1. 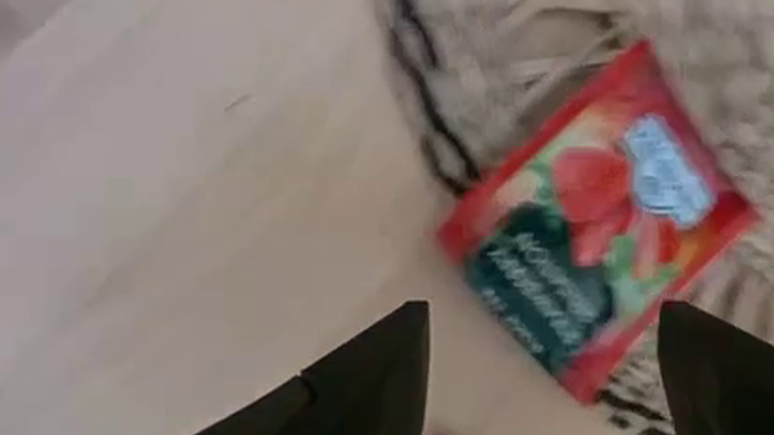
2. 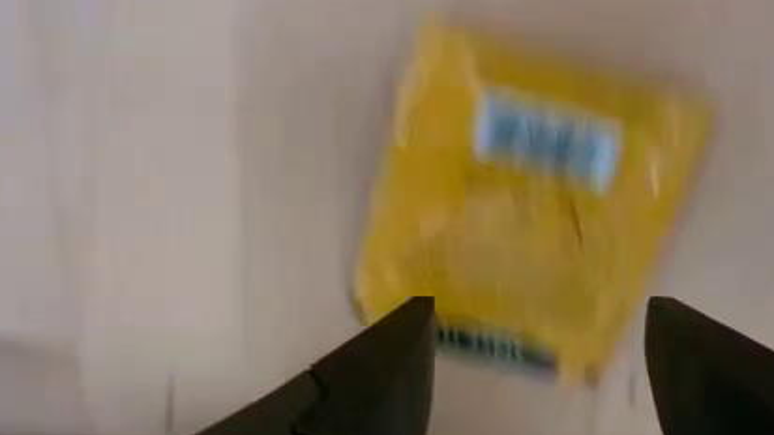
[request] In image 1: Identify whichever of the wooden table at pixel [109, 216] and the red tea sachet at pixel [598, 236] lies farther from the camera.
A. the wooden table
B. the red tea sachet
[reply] B. the red tea sachet
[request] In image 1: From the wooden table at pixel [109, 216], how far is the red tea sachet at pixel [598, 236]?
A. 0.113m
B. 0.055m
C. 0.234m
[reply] A. 0.113m
